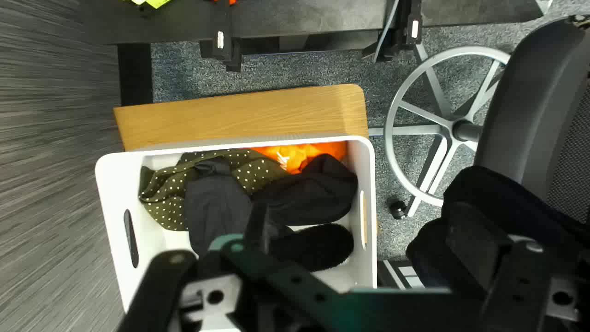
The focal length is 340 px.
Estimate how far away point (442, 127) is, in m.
1.052
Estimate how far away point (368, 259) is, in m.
0.530
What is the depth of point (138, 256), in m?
0.562
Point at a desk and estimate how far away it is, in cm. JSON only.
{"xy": [244, 116], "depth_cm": 60.7}
